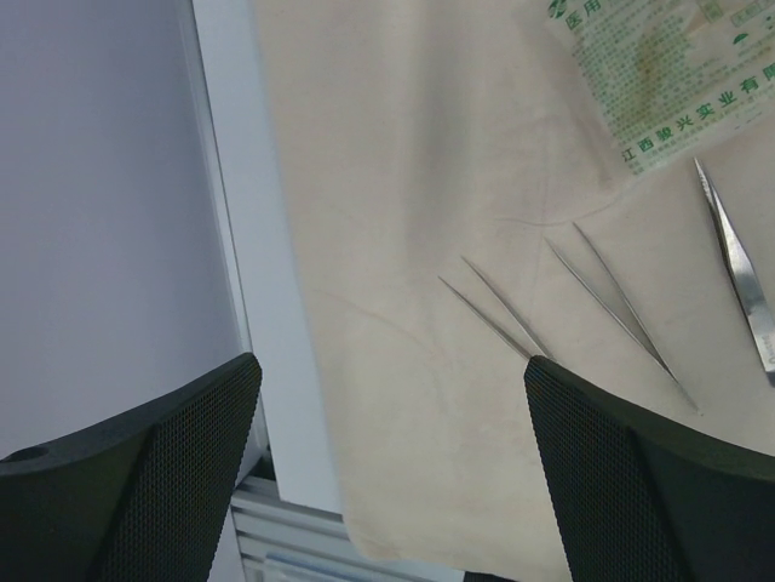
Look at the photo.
Am I closer to the green printed packet at (679, 72) or to the thin metal instrument at (748, 291)? Reply in plain English.
Checking the green printed packet at (679, 72) against the thin metal instrument at (748, 291), the one nearer my gripper is the green printed packet.
